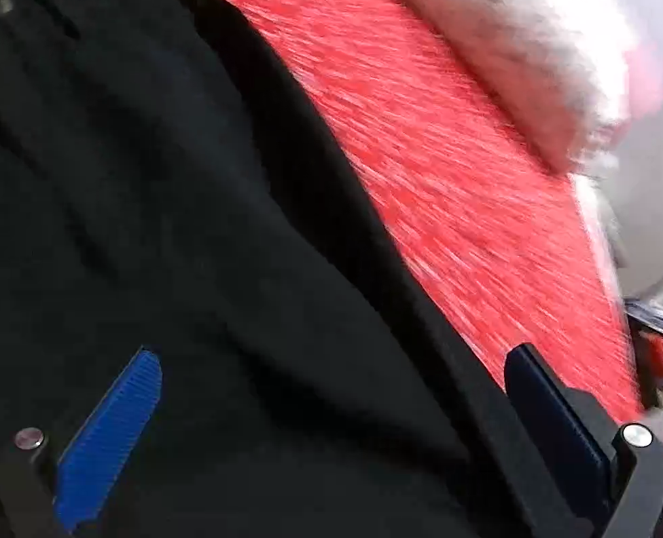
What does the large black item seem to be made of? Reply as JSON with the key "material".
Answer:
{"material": "fabric"}
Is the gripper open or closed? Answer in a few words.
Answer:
It is open
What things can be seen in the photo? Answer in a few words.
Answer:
Black cloth, red cover, pale pillow-like object, gripper fingers
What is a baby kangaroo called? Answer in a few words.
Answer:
A joey
Please compute the straight-line distance between the point at column 513, row 42 and the point at column 438, row 117. Tell me briefly.
Answer:
It comes to 17.3 inches.
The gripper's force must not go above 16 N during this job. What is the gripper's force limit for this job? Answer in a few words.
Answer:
16 N
